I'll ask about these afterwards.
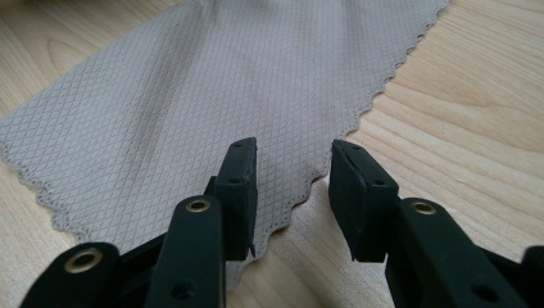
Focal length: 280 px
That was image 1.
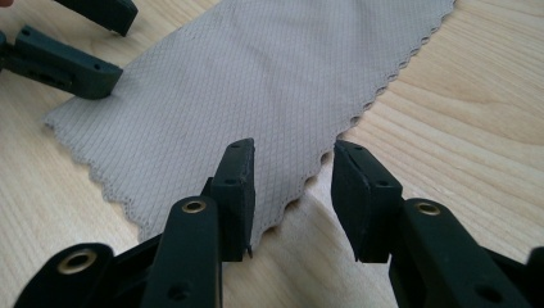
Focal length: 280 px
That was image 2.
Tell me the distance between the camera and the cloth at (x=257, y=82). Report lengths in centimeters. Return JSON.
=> {"value_cm": 15.5}
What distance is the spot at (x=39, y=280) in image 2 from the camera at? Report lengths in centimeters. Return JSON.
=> {"value_cm": 4.9}
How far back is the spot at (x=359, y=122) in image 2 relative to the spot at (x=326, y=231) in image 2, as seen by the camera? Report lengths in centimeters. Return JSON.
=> {"value_cm": 2.8}
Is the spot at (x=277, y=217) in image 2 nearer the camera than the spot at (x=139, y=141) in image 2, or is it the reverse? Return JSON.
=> {"value": "spot at (x=277, y=217) in image 2"}
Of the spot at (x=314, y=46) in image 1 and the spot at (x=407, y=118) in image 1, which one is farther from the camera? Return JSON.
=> {"value": "spot at (x=314, y=46) in image 1"}
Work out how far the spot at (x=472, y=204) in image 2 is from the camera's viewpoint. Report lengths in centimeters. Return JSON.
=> {"value_cm": 11.9}
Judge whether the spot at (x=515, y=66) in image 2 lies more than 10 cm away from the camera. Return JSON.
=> {"value": true}
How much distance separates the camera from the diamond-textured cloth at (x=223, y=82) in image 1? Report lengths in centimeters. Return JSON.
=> {"value_cm": 13.9}
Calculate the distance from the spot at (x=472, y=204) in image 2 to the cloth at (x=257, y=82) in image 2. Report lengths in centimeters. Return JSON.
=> {"value_cm": 11.8}
